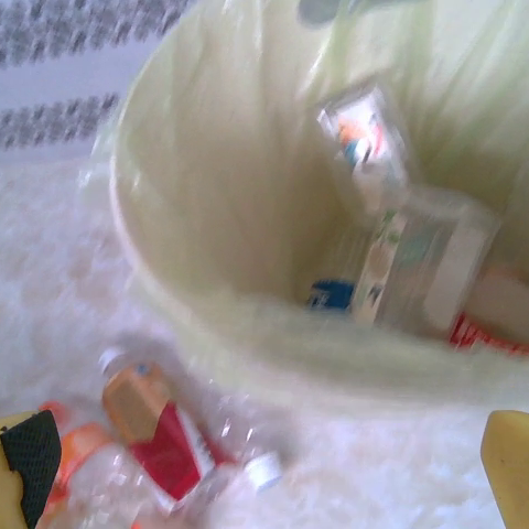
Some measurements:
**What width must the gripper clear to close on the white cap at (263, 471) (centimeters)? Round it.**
Around 3 centimeters

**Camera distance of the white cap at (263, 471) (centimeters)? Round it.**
Around 36 centimeters

